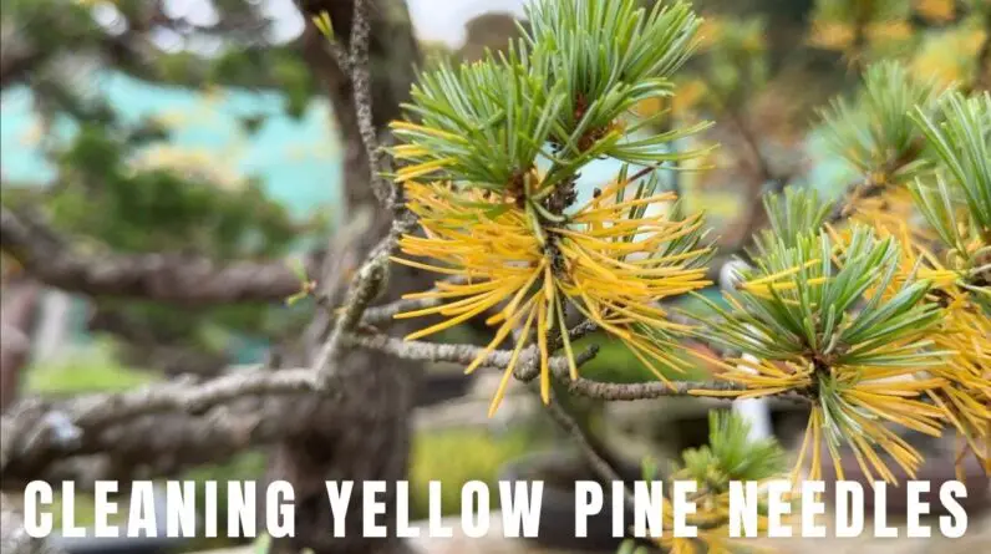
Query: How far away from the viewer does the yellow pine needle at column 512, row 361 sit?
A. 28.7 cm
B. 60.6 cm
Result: A
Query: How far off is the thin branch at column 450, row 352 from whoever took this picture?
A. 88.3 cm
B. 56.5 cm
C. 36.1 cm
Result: C
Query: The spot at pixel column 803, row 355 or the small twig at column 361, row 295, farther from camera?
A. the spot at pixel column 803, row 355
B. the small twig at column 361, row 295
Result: B
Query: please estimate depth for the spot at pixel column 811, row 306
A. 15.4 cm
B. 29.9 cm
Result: B
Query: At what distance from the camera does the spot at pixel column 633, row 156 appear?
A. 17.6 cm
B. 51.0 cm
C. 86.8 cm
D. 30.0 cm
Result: D
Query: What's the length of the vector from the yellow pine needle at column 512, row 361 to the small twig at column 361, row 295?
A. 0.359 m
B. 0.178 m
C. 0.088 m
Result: C
